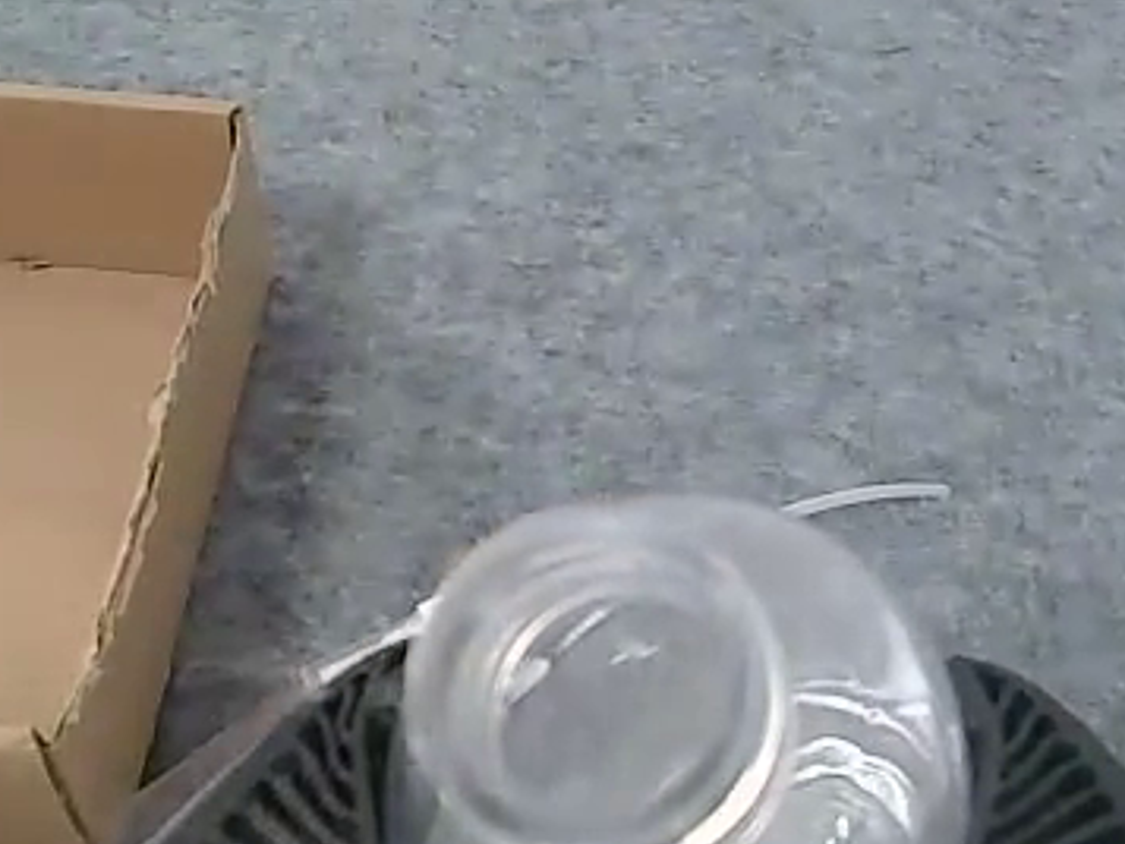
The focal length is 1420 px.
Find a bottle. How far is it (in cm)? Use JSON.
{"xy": [679, 804], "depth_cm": 10.7}
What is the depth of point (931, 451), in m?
0.313
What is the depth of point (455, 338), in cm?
32.4
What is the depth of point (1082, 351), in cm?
33.4
